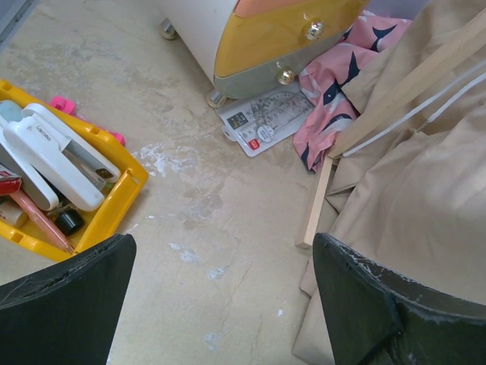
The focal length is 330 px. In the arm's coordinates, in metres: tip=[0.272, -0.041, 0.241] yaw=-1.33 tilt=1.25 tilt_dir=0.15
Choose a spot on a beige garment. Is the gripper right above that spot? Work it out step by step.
Beige garment: at (459, 191)
Where the gripper would land: (174, 289)
Offset right in the picture ~ 0.179 m
Offset up in the picture ~ 0.052 m
Picture right, in the arm's axes = (cos(yaw), sin(yaw)) = (cos(-1.33), sin(-1.33)) = (0.238, -0.971)
Picture up, in the arm's axes = (-sin(yaw), cos(yaw)) = (0.971, 0.238)
Move = offset right * picture right + offset up * picture up = 0.179 * (0.238, -0.971) + 0.052 * (0.971, 0.238) = (0.093, -0.161) m
Target = tip + move = (0.272, -0.041) + (0.093, -0.161) = (0.365, -0.202) m
Length of the move = sqrt(0.093**2 + (-0.161)**2) = 0.186 m
Lined up (within 0.02 m)? 0.186 >= 0.02, so no
